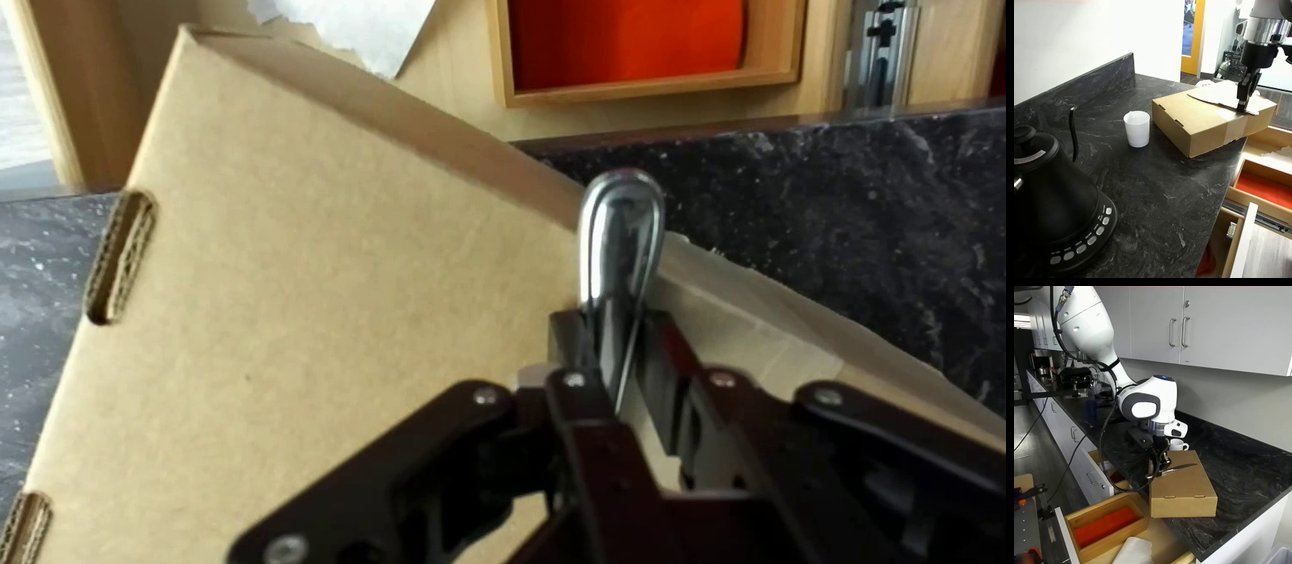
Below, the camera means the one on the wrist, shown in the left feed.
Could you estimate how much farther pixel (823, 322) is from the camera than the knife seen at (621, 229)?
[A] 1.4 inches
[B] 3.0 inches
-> [B] 3.0 inches
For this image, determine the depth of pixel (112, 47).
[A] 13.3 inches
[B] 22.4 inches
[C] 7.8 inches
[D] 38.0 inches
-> [A] 13.3 inches
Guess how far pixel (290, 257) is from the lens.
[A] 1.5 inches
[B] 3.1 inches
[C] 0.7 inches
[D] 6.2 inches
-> [D] 6.2 inches
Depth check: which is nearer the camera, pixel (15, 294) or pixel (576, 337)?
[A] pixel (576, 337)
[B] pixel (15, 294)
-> [A] pixel (576, 337)
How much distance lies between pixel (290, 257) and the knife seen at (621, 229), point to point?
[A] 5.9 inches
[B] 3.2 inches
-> [B] 3.2 inches
